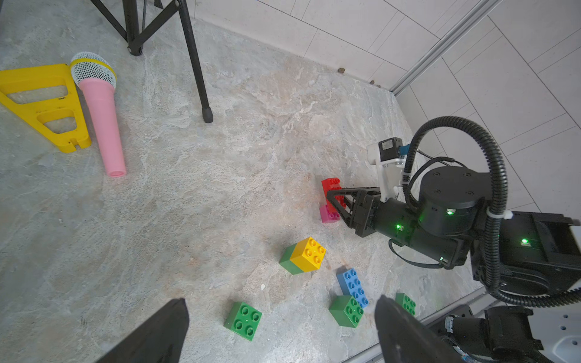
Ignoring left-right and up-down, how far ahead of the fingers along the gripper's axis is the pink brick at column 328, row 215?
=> 268mm
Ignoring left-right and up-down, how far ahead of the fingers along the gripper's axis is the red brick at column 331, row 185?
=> 313mm
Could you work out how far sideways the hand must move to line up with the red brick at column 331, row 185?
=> right: 102mm
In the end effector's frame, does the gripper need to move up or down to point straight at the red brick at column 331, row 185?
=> down
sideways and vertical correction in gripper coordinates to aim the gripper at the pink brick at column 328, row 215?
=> right: 91mm / down: 129mm
